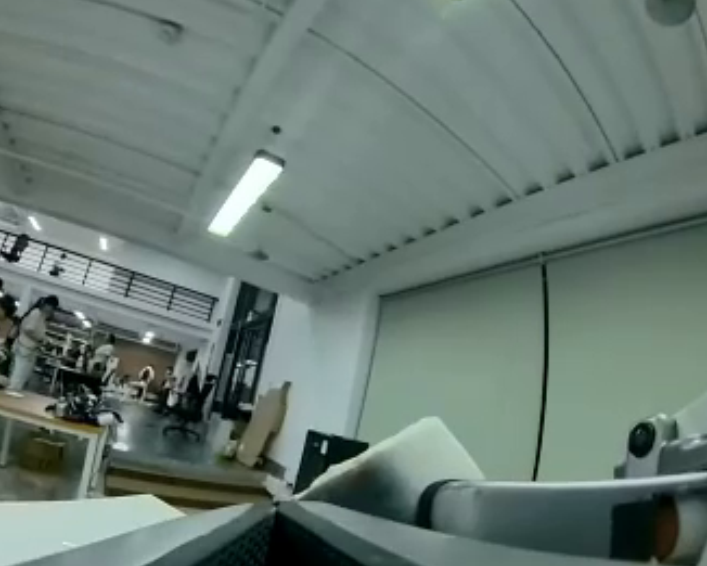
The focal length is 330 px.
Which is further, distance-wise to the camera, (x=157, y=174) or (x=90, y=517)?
(x=157, y=174)

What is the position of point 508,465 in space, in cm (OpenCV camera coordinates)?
(115.5, 122.2, 207.6)

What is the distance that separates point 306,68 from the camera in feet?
5.526

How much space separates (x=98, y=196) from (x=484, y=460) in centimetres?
441.7

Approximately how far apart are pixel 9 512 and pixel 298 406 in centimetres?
364.1

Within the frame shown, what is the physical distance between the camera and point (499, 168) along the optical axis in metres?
2.221

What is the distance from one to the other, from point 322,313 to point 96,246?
427.7 cm

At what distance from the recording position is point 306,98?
1.874m

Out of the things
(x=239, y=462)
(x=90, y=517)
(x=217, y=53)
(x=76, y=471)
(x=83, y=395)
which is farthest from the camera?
(x=239, y=462)

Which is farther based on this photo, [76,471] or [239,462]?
[239,462]

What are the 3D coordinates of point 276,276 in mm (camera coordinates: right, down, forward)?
(-987, -101, 4201)

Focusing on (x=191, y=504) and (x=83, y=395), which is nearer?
(x=83, y=395)

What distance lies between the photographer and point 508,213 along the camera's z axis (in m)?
2.501

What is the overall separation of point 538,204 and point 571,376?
117.8 cm

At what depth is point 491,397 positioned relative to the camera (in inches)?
94.74

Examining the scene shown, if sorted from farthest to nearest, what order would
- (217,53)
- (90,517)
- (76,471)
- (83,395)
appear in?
1. (76,471)
2. (83,395)
3. (217,53)
4. (90,517)

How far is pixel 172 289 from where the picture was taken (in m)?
5.309

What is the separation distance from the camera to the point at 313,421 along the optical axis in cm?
357.7

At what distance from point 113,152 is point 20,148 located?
1.071 metres

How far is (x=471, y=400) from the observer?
251.8 cm

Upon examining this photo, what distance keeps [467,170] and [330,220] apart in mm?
1287

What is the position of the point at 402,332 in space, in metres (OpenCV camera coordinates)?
(0.502, 0.495, 3.355)

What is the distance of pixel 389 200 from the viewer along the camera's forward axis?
8.940 feet
